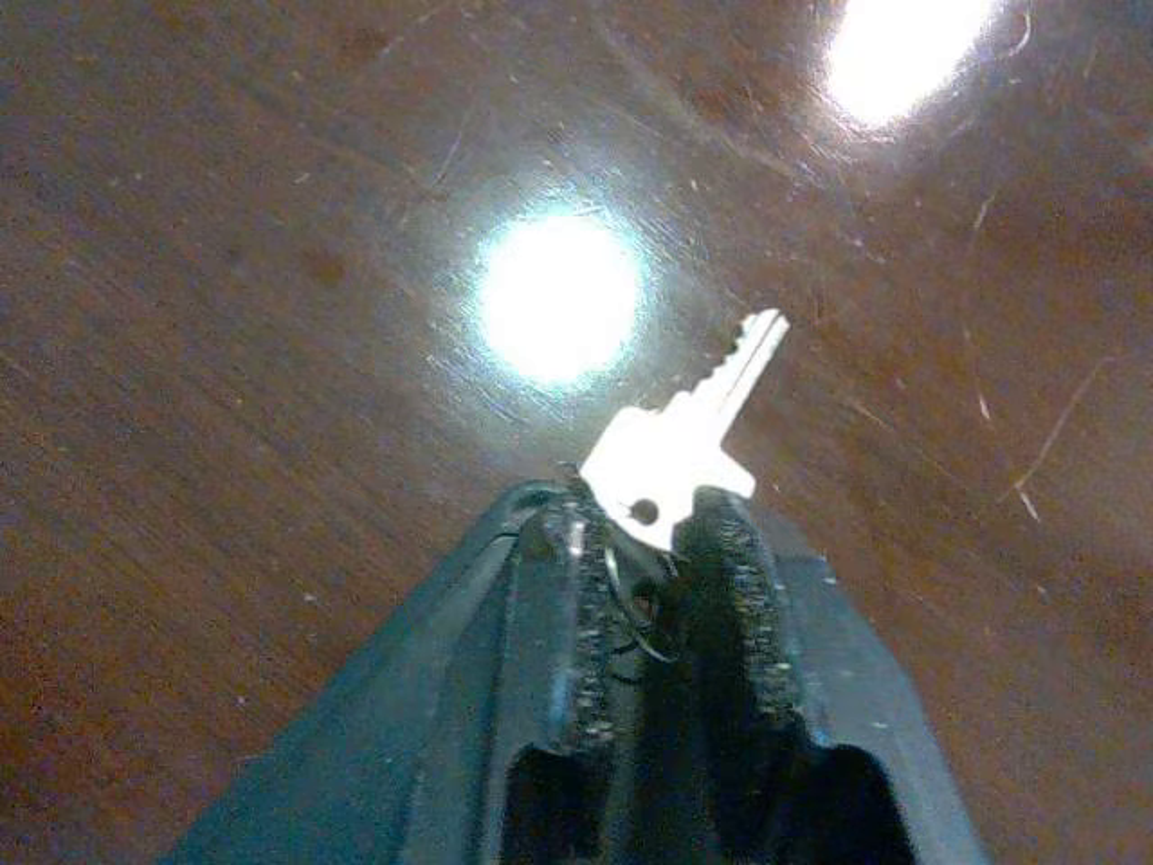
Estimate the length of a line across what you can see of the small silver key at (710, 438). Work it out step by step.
Real span ~ 2.0 cm
Edge pixels: (678, 394), (752, 494)
Span in pixels = sqrt((752 - 678)**2 + (494 - 394)**2) = 124 px
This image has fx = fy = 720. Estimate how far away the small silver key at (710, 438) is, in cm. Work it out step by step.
Distance from the camera = focal length * real span / span in pixels = 720 * 2.0 / 124 = 11.6 cm
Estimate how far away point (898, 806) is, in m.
0.06
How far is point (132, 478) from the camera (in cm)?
10.3
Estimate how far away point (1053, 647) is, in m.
0.11
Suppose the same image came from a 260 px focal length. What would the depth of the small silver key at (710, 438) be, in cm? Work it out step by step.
Distance from the camera = focal length * real span / span in pixels = 260 * 2.0 / 124 = 4.2 cm
